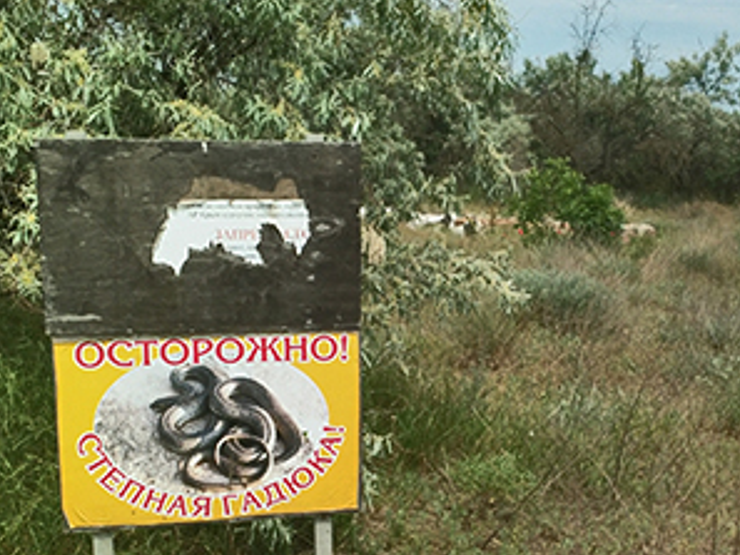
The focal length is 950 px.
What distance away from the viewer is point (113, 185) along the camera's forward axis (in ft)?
9.35

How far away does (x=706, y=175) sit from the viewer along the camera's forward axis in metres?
28.5

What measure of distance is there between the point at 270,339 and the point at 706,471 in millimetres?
2937

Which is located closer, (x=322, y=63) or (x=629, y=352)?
(x=322, y=63)

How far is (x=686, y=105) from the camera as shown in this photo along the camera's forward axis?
27.9 meters

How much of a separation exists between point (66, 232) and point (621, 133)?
26.2 metres

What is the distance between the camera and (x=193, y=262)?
289cm

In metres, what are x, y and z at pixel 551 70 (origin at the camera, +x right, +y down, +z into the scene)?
(5.27, -5.96, 27.07)

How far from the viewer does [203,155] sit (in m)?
2.85

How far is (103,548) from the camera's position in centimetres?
296

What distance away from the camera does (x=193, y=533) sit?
3929 mm

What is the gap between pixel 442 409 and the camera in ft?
16.7

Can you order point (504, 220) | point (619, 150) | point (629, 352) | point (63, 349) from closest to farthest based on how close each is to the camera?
point (63, 349), point (629, 352), point (504, 220), point (619, 150)

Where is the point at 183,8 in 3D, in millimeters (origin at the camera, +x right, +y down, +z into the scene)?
(-773, -1131, 4155)

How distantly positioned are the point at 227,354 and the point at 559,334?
5392 millimetres

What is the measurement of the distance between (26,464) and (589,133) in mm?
25415

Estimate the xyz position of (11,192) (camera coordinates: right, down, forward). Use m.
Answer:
(-1.74, -0.41, 4.92)

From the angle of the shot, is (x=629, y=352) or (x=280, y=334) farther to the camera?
(x=629, y=352)

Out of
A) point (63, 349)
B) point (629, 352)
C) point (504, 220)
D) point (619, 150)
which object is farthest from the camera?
point (619, 150)

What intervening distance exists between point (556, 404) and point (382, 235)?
1.81 m

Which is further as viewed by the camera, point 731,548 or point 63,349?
point 731,548

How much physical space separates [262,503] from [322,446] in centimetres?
26

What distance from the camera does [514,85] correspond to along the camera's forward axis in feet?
14.3
